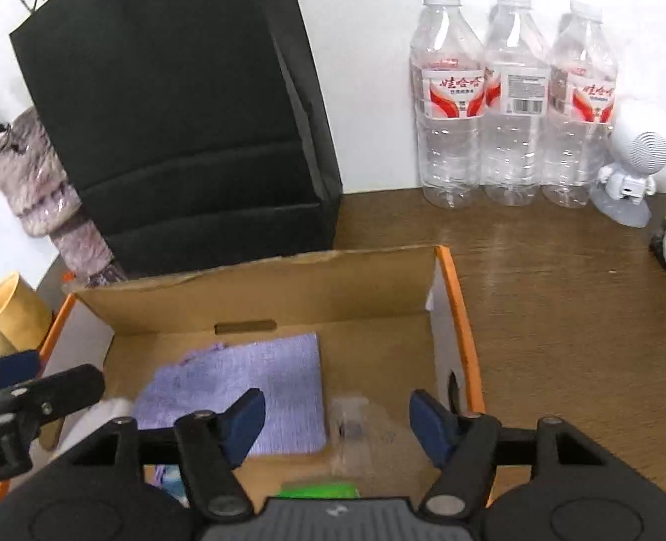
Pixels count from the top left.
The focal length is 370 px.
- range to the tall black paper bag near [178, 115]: 0.26 m
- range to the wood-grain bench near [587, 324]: 0.25 m
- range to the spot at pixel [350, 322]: 0.29 m
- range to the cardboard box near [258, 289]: 0.27 m
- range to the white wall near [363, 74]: 0.33 m
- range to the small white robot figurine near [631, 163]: 0.28 m
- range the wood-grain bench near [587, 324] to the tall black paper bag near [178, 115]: 0.36 m
